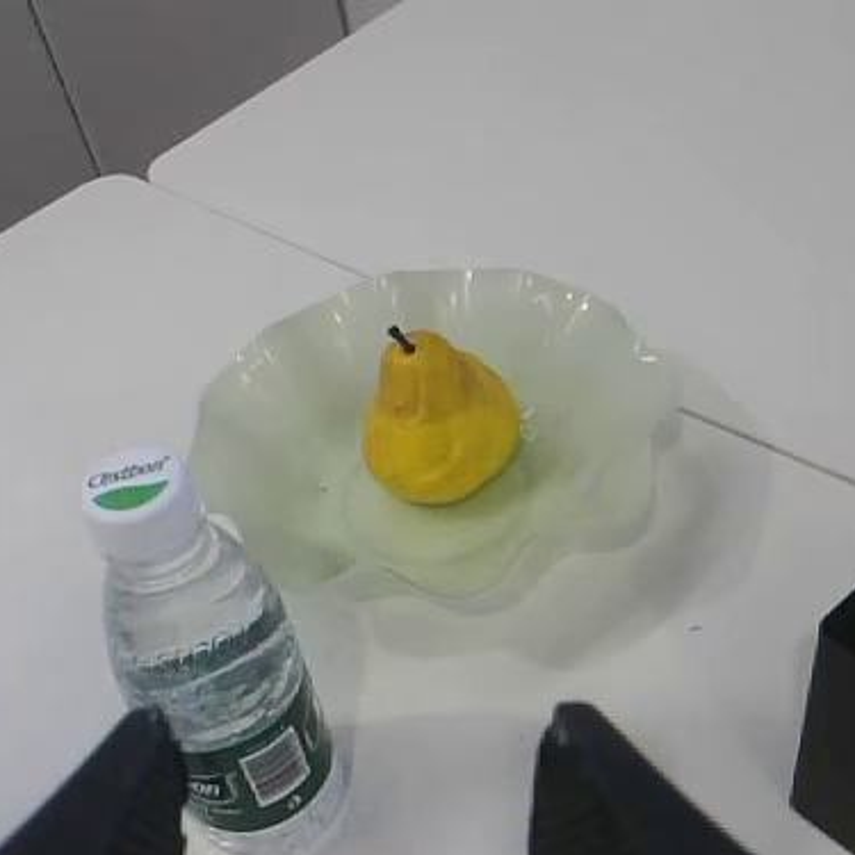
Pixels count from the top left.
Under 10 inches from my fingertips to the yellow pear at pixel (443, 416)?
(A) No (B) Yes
(A) No
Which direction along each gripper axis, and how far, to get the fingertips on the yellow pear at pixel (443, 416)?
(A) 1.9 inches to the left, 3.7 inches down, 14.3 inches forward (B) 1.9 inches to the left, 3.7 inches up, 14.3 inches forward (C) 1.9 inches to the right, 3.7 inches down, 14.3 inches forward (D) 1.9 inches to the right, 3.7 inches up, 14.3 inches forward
(C) 1.9 inches to the right, 3.7 inches down, 14.3 inches forward
